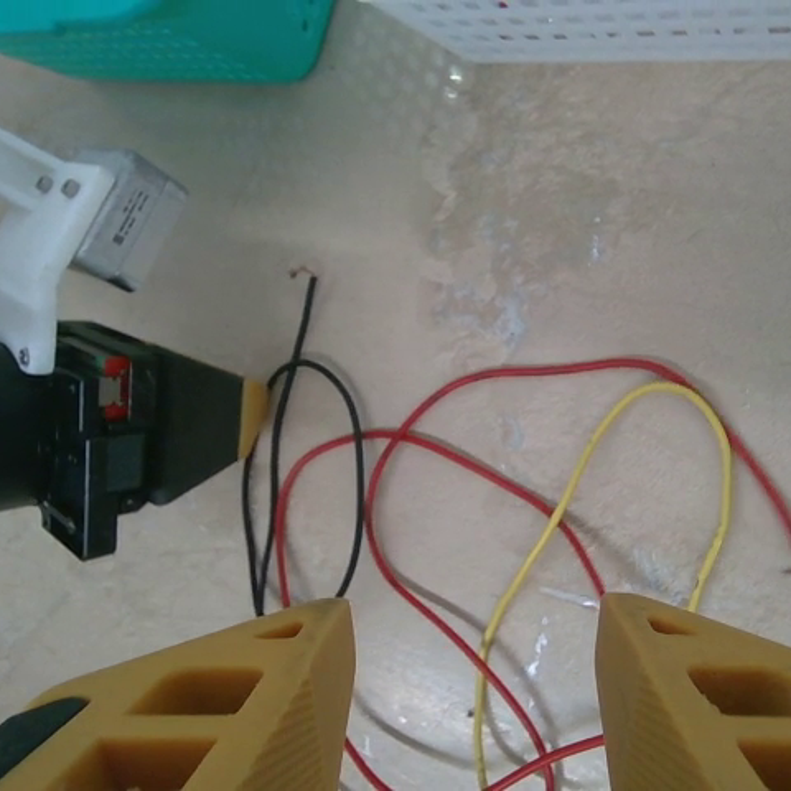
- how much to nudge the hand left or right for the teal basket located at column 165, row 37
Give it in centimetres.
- 13.2 cm to the left, more or less.
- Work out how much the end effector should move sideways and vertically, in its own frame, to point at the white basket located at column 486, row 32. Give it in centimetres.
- Shift 0.3 cm to the right and 8.4 cm up.
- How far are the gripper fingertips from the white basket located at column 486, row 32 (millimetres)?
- approx 217 mm
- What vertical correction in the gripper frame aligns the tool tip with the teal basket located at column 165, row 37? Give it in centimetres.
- The up/down move of the end effector in its own frame that lines it up with the teal basket located at column 165, row 37 is 8.4 cm up.
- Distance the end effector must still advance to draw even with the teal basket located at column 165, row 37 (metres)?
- Around 0.239 m to go.
